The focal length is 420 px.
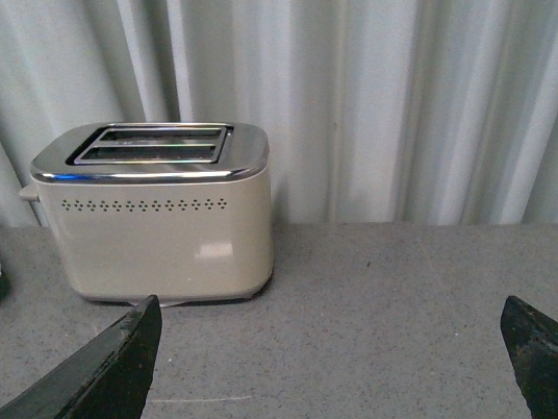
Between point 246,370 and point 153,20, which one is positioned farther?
point 153,20

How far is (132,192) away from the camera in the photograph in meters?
0.421

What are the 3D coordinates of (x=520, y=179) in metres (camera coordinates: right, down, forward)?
(0.375, -0.046, 0.633)

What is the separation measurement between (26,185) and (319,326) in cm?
52.6

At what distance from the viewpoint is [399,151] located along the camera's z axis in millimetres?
615

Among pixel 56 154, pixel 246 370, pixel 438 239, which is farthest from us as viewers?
pixel 438 239

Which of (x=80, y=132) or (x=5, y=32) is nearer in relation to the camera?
(x=80, y=132)

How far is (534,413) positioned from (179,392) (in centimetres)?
38.0

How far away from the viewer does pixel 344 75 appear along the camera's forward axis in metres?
0.602

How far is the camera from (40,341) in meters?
0.470

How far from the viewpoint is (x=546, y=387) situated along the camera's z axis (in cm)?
8.2

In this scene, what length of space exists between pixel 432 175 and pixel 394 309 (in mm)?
266

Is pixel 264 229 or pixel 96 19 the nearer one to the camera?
pixel 264 229

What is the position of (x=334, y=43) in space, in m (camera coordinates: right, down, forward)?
(0.078, -0.233, 0.579)

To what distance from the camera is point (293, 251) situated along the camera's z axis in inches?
24.10

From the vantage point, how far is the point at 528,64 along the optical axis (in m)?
0.570

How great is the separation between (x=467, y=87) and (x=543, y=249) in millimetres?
266

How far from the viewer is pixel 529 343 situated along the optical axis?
8.7cm

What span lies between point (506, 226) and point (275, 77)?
1.437 feet

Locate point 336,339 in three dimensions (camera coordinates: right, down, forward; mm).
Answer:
(65, 145, 461)

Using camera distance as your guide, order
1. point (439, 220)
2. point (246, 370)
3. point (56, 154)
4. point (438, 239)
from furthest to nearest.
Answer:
point (439, 220), point (438, 239), point (56, 154), point (246, 370)

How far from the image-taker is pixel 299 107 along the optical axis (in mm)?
592

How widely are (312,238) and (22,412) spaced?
587mm
